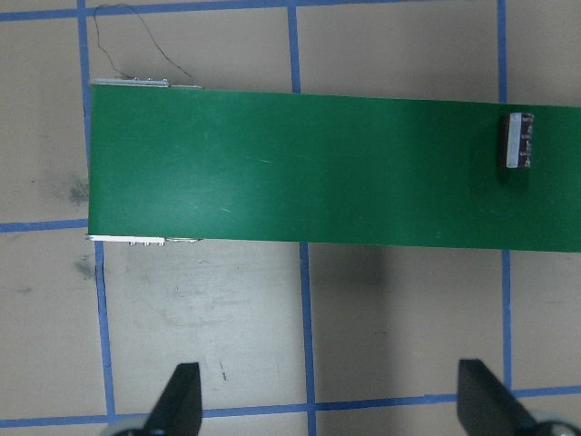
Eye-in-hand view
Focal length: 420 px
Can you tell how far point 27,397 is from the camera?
around 50.2 cm
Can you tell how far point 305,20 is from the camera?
around 48.5 cm
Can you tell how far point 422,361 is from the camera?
around 50.9 cm
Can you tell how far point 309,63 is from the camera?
around 48.8 cm
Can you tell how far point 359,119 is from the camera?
around 42.7 cm
